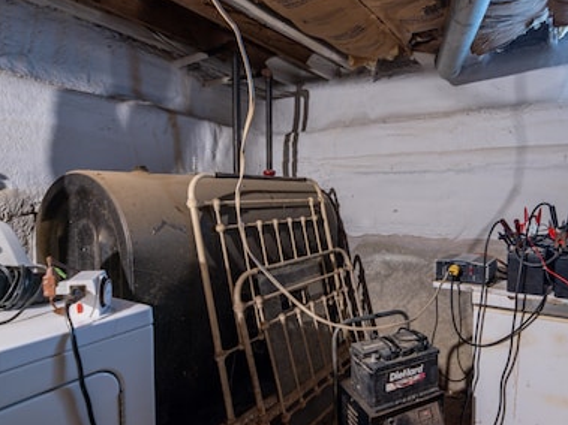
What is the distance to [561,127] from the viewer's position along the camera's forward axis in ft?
5.67

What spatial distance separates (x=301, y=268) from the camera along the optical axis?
205cm

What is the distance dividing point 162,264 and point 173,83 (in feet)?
5.12

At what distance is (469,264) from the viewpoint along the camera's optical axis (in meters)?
1.46

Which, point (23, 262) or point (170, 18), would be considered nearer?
point (23, 262)

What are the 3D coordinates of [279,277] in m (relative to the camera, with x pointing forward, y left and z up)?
(1.92, 0.00, -0.33)

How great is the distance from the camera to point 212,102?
2982 mm

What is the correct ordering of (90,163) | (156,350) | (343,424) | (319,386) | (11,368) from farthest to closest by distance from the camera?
(90,163) > (319,386) > (156,350) > (343,424) > (11,368)

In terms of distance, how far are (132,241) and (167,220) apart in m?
0.17

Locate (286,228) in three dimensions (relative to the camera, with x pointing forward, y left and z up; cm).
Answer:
(214, -4, -9)

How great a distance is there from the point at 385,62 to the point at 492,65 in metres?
0.70

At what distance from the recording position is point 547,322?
124cm

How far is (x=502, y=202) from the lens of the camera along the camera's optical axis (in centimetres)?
192

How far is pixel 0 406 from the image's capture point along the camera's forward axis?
0.84 meters

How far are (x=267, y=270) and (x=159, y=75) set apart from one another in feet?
5.27

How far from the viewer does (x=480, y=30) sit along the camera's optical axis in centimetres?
156

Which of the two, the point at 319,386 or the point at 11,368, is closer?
the point at 11,368

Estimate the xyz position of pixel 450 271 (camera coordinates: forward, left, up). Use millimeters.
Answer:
(1507, -726, -255)

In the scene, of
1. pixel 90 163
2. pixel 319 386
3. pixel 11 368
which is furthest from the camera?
pixel 90 163

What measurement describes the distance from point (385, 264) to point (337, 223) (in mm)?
421

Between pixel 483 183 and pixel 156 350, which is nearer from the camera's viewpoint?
pixel 156 350

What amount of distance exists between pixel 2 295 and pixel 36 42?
1.56m

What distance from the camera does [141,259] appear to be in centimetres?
161
